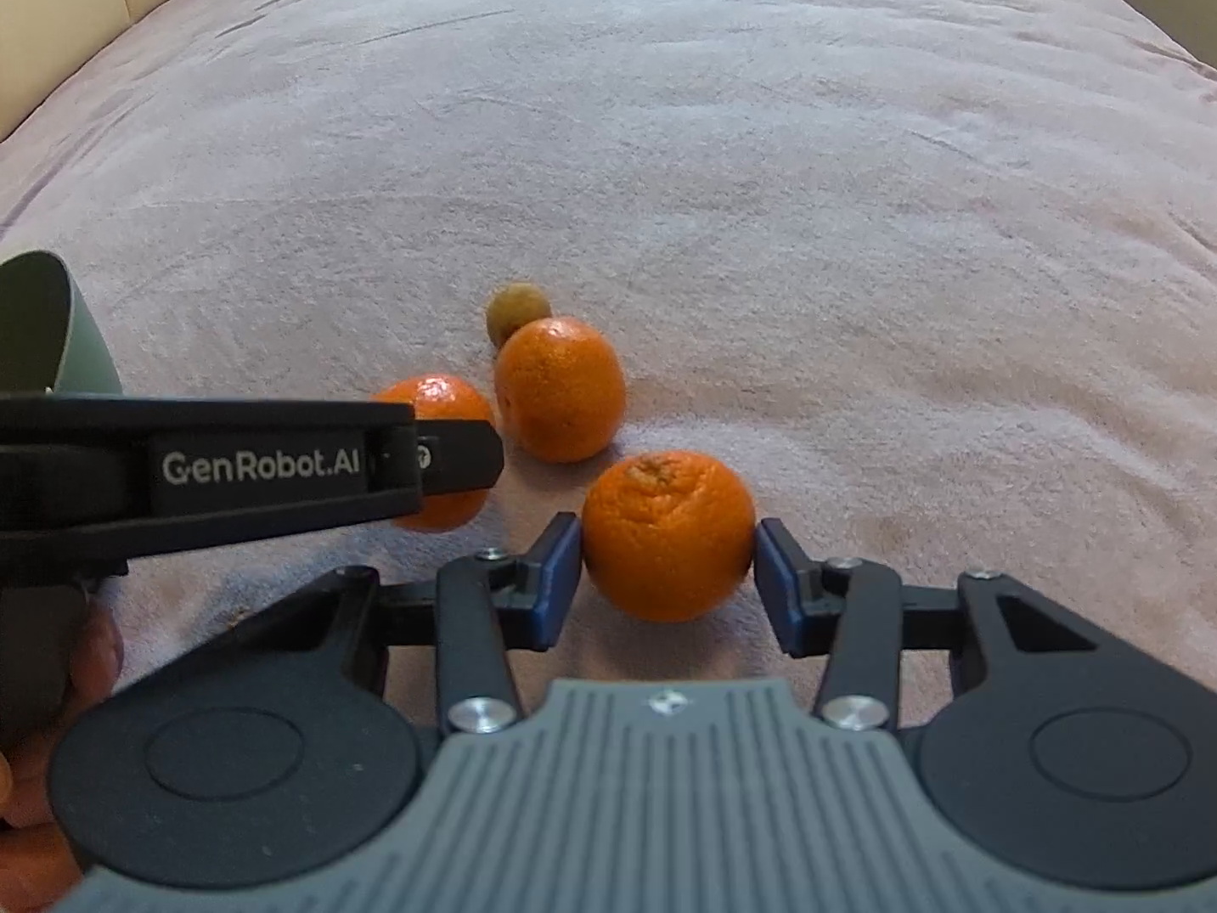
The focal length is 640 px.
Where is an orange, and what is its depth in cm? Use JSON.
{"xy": [667, 523], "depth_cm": 13.1}
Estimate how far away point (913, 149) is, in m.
0.329
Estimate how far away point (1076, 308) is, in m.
0.251
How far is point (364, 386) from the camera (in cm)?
23.3
